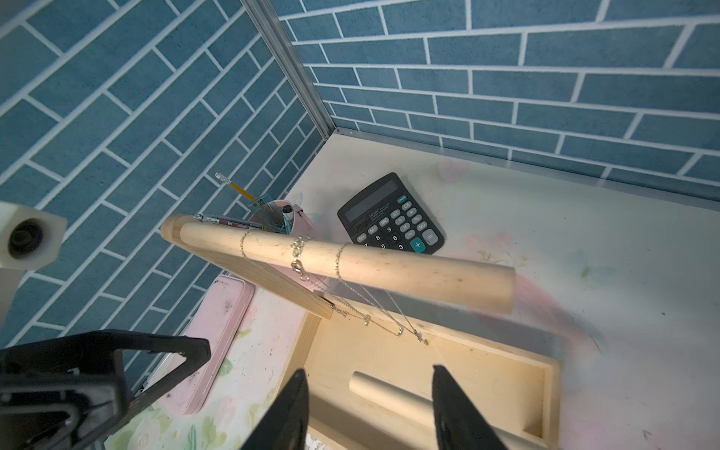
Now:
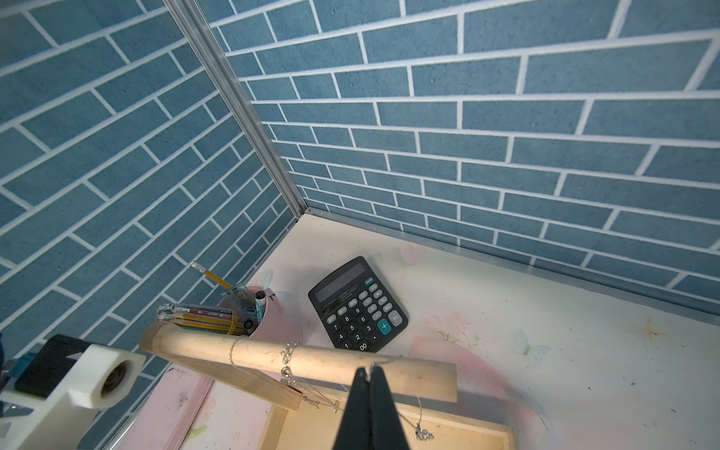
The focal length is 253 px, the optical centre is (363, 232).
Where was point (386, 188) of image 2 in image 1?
[424, 91]
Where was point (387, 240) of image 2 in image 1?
[423, 156]
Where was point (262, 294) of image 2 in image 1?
[289, 208]
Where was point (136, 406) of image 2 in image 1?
[194, 312]
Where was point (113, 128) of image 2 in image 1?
[120, 26]
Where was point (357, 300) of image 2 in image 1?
[388, 219]
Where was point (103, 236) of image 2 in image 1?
[135, 152]
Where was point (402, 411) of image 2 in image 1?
[433, 330]
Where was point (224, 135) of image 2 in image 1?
[239, 37]
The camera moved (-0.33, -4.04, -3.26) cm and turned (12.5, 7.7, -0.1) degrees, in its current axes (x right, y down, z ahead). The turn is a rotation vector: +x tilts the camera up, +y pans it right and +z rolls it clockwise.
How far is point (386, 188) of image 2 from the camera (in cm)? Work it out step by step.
Match in image 1: (424, 91)
Lens distortion: small, but non-square pixels can throw off triangulation
Estimated depth ~ 49.3 cm
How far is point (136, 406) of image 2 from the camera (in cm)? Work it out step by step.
Match in image 1: (194, 312)
Lens distortion: small, but non-square pixels can throw off triangulation
Estimated depth ~ 49.0 cm
